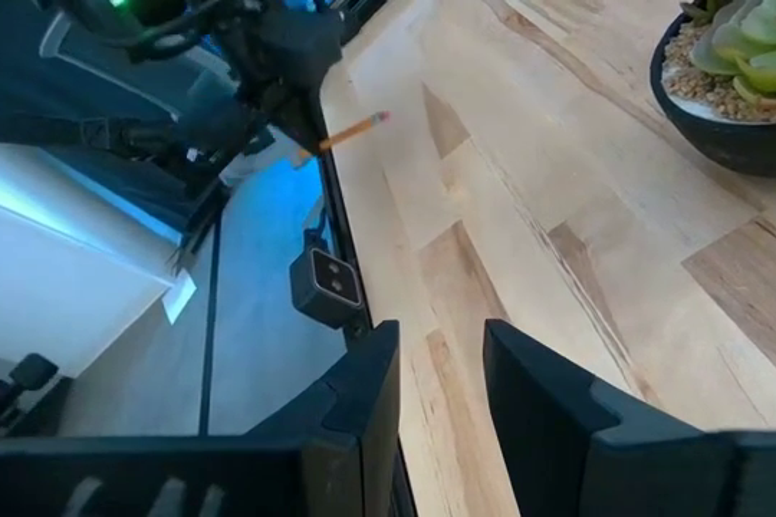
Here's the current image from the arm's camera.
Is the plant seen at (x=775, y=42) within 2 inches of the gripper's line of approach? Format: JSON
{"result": false}

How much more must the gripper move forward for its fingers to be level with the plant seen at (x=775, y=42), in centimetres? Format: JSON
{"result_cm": 8.3}

